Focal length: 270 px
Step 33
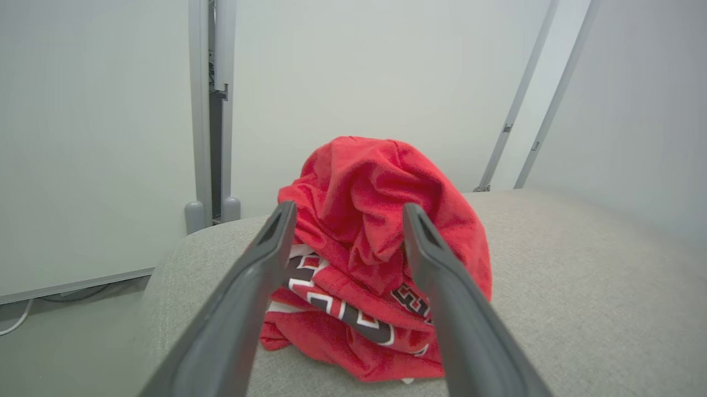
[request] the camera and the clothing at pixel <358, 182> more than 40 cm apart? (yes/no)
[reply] No
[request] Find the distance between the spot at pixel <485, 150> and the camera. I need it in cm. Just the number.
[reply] 113.7
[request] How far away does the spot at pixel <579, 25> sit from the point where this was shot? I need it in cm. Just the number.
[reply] 87.3
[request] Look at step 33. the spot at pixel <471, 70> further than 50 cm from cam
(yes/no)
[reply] Yes
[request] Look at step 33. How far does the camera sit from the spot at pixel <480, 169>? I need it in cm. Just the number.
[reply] 118.7
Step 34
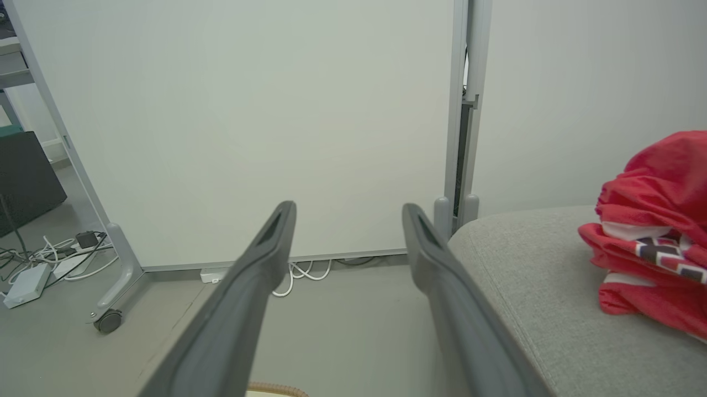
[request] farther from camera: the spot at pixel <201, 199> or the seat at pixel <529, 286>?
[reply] spot at pixel <201, 199>
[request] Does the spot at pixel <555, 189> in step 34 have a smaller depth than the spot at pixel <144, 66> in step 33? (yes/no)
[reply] No
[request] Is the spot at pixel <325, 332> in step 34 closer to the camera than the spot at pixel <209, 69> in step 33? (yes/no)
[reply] No
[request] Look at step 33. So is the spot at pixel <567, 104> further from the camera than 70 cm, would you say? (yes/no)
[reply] Yes
